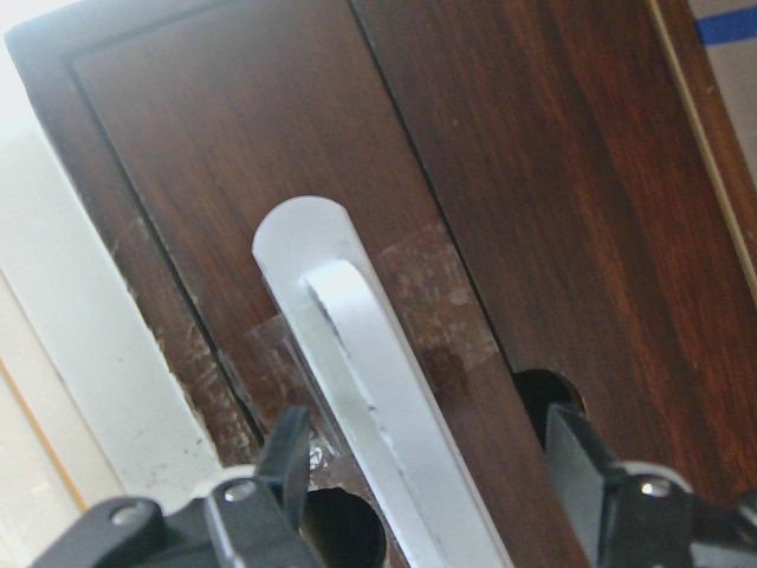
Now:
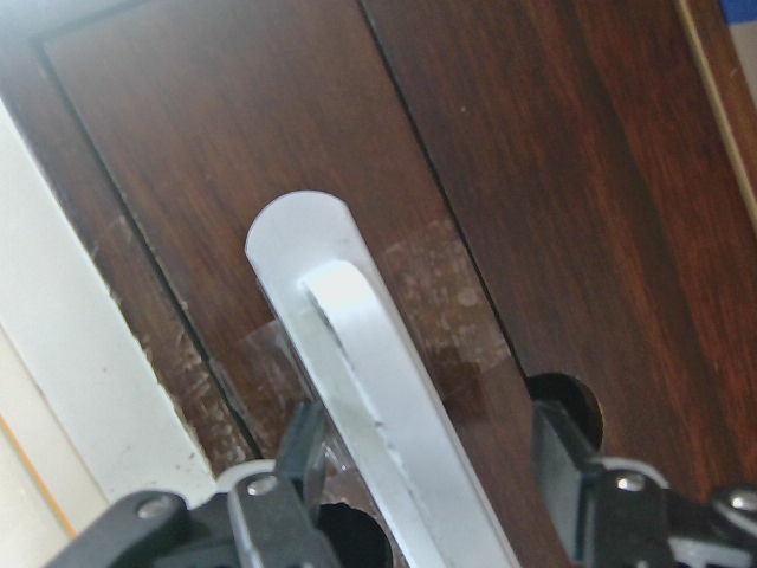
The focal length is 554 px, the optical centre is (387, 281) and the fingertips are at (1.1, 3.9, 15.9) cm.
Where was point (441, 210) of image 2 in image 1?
[434, 215]
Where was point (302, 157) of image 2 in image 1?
[305, 166]
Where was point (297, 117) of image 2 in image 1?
[301, 129]
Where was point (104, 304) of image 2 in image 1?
[122, 299]
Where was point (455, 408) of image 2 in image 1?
[446, 401]
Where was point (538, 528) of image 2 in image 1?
[524, 516]
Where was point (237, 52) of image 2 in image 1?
[247, 70]
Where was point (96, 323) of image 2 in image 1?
[114, 317]
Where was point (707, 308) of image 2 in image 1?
[686, 310]
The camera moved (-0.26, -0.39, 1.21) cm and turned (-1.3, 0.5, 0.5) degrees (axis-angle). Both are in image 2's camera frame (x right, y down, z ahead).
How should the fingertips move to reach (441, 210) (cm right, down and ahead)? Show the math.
Same point in image 1: (434, 215)
Lens distortion: small
Without the rotation = (434, 215) rotated by (1.3, -0.5, -0.5) degrees = (429, 202)
Parallax in x = 429 - 441 = -12 px
Pixels from centre = 429 - 387 = 42 px
Depth = (focal length * move right - pixels from centre * move ahead) / parallax = (554 * (-0.26) - 42 * 1.21) / (-12) = (-144.04 - 50.82) / (-12) = -194.86 / (-12) = 16.2 cm
Right of the camera = (x - centre x) * depth / focal length = (441 - 387) * 16.2 / 554 = 1.6 cm
Down from the camera = (y - centre y) * depth / focal length = (210 - 281) * 16.2 / 554 = -2.1 cm
From the fingertips = (right, down, depth) - fingertips = (1.6, -2.1, 16.2) - (1.1, 3.9, 15.9) = (0.5, -6.0, 0.3) cm
Between the fingers? no
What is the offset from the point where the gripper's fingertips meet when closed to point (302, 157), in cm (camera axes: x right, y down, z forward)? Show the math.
Same point in image 1: (305, 166)
Lens distortion: small
Without the rotation = (305, 166) rotated by (1.3, -0.5, -0.5) degrees = (299, 153)
Parallax in y = 153 - 157 = -4 px, too small to triangulate
Depth by eye ~ 15.0 cm
Right of the camera = (x - centre x) * depth / focal length = (302 - 387) * 15.0 / 554 = -2.3 cm
Down from the camera = (y - centre y) * depth / focal length = (157 - 281) * 15.0 / 554 = -3.4 cm
From the fingertips = (right, down, depth) - fingertips = (-2.3, -3.4, 15.0) - (1.1, 3.9, 15.9) = (-3.4, -7.3, -0.9) cm
Between the fingers? no
